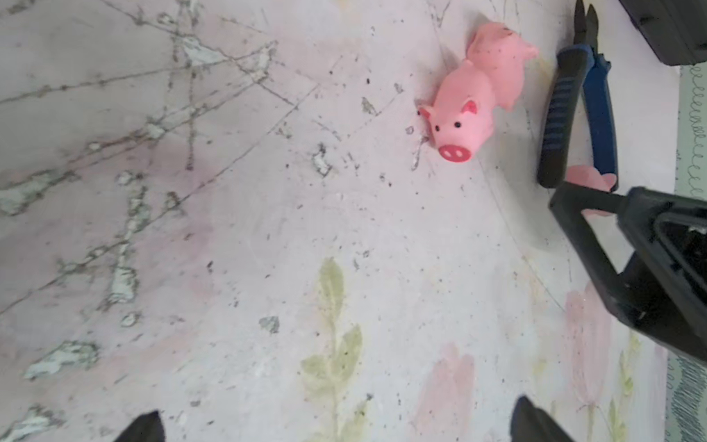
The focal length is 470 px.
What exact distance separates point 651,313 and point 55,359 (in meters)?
0.27

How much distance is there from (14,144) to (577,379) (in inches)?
16.03

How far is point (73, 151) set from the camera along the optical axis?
13.2cm

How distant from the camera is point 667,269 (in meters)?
0.20

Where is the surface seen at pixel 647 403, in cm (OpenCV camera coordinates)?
(31.3, 17.8, 52.7)

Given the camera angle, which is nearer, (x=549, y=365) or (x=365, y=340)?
(x=365, y=340)

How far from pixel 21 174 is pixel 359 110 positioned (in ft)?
0.43

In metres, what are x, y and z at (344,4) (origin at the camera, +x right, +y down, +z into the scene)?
(-0.004, -0.092, 0.202)

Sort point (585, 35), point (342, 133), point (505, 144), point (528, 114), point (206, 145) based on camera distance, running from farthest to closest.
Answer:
point (585, 35) > point (528, 114) > point (505, 144) > point (342, 133) > point (206, 145)

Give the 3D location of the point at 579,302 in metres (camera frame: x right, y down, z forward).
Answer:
(0.184, 0.060, 0.395)

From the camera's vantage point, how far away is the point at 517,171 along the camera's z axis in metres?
0.32

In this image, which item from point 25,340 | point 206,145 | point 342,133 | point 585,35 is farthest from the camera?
point 585,35

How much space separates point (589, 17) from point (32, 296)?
407 mm

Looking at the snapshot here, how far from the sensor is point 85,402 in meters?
0.14

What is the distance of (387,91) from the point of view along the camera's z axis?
224 millimetres

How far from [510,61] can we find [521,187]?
9.3 centimetres

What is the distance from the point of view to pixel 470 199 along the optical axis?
27.8 cm

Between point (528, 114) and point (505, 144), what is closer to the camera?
point (505, 144)

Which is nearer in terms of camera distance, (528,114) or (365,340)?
(365,340)

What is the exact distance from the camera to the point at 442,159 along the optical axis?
0.841ft

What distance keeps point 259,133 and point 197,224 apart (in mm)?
40

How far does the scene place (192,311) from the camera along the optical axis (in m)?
0.16

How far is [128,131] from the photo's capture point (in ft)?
0.47
